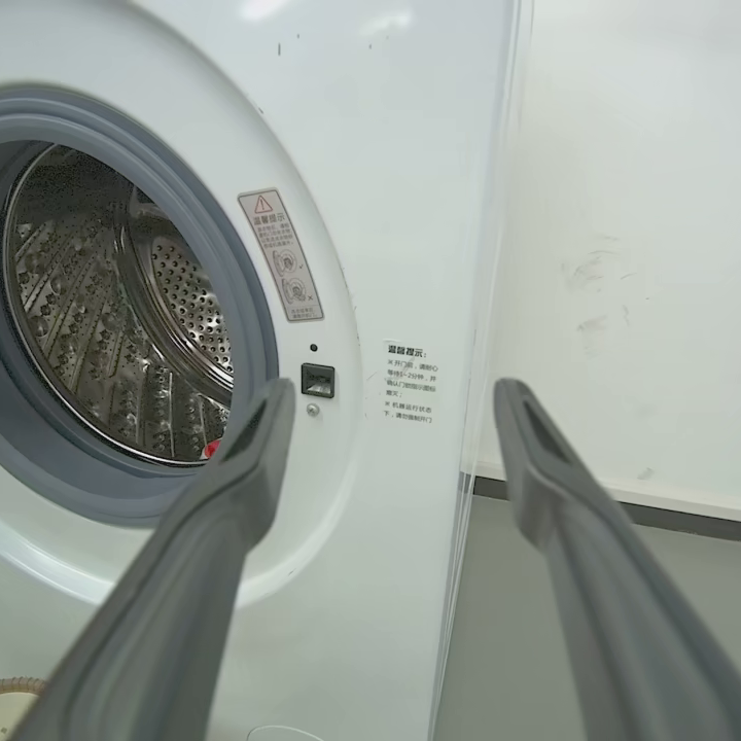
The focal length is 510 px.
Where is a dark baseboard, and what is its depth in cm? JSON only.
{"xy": [721, 528], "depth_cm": 91.1}
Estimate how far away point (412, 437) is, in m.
0.312
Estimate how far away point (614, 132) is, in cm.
76.4
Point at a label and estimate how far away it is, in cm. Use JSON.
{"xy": [263, 207], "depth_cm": 30.5}
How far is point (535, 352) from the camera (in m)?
0.907
